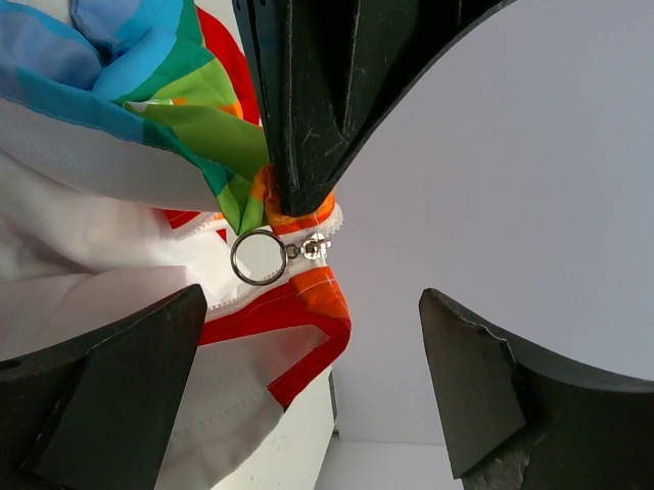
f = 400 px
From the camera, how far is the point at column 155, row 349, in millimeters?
The camera is 108 mm from the point at column 155, row 349.
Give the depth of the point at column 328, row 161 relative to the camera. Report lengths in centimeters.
Close to 14.2 cm.
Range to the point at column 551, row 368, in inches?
Close to 3.0 in.
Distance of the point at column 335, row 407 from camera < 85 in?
Yes
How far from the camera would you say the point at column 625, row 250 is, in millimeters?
Somewhere near 659 mm.
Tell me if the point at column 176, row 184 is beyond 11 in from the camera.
No
